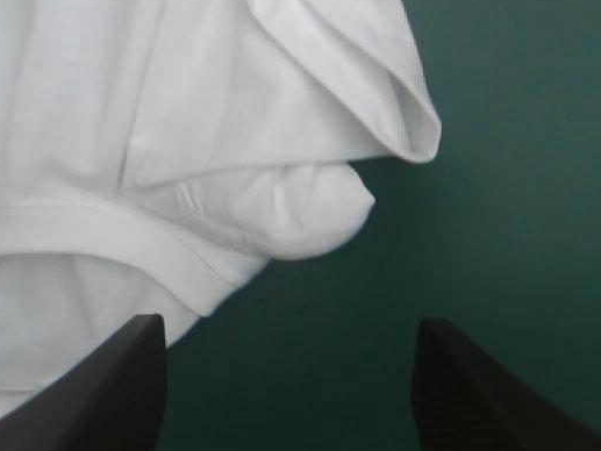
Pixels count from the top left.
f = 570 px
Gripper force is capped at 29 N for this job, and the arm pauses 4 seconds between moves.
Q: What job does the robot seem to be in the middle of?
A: handling or folding fabric
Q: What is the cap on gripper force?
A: 29 N
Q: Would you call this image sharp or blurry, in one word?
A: blurry
Q: What's the z-distance of the spot at (297, 209) from the camera? Measure in centimetres. Format: JSON
A: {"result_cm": 23.6}
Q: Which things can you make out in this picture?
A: white fabric, dark green surface, two dark gripper fingers
